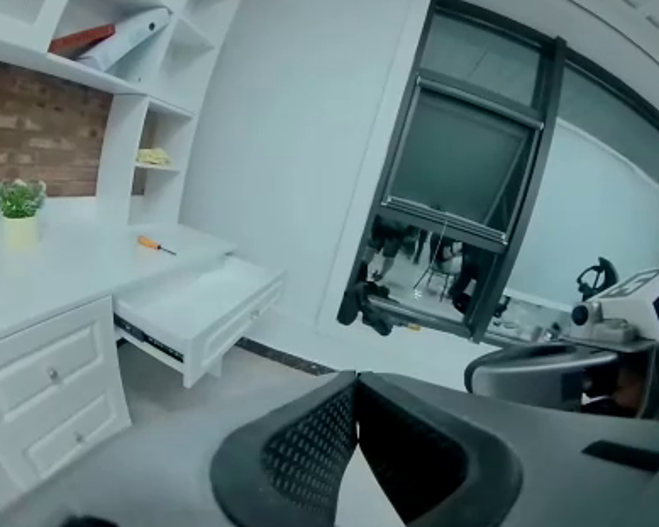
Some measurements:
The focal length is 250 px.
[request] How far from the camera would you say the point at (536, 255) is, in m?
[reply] 1.347 m
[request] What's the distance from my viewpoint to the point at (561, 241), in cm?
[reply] 129.6 cm
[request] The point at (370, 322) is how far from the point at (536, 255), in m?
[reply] 1.159 m
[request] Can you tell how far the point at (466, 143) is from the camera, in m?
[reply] 1.340 m
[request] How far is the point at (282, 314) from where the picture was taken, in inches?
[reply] 57.3 in
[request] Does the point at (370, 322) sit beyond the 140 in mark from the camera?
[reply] nope
